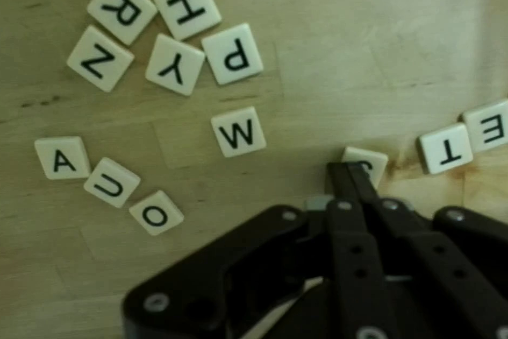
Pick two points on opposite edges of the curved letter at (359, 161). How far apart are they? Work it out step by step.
Actual size ≈ 2.1 cm
Endpoints: (342, 154), (384, 172)
Size in pixels = sqrt((384 - 342)^2 + (172 - 154)^2) = 46 px
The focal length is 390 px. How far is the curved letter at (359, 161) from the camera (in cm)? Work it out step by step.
Depth = focal length * actual size / size in pixels = 390 * 2.1 / 46 = 17.8 cm
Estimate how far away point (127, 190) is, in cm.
17.5
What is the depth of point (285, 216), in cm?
11.9
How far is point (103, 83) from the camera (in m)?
0.152
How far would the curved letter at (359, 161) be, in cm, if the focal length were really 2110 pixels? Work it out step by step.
Depth = focal length * actual size / size in pixels = 2110 * 2.1 / 46 = 96.3 cm
